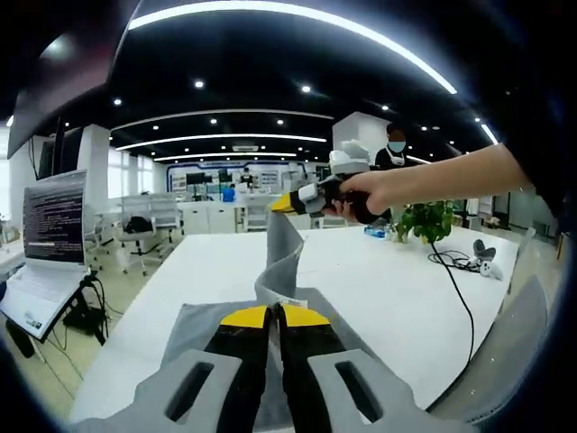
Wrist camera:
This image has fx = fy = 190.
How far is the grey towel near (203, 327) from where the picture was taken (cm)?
34.6 cm
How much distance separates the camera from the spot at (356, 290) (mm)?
517 mm
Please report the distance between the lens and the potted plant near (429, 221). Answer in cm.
72.5 cm
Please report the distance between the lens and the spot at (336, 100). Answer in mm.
3239 mm
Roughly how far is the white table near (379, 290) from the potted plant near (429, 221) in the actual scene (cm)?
51.6 cm
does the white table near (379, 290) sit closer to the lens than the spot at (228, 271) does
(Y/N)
Y
